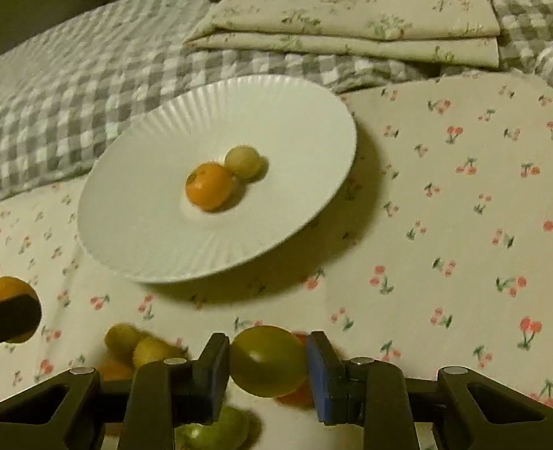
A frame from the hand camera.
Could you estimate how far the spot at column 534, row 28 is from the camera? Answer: 31.8 cm
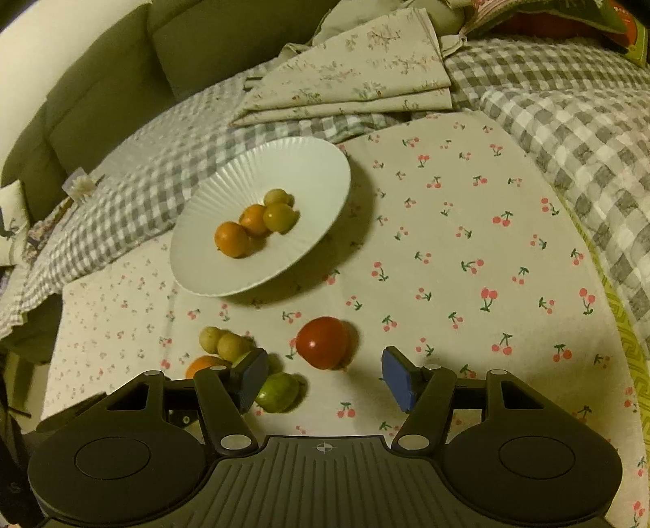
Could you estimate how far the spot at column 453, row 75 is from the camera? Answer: 29.3 cm
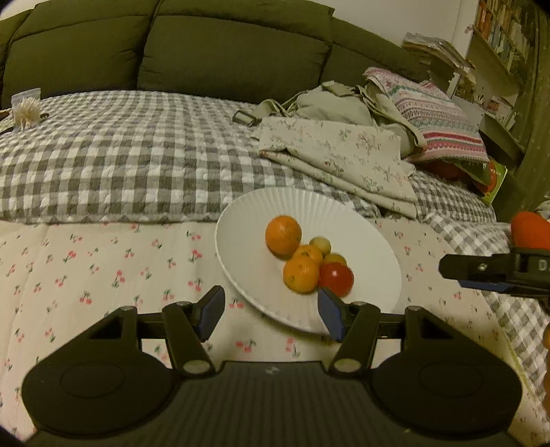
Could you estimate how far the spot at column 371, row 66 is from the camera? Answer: 74.7 cm
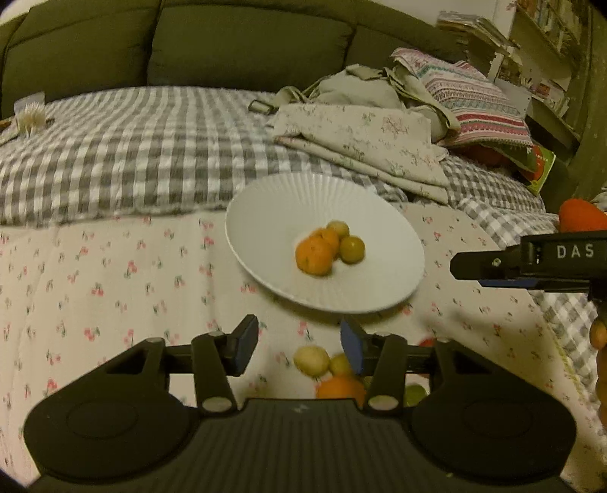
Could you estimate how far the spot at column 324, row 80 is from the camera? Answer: 64.9 cm
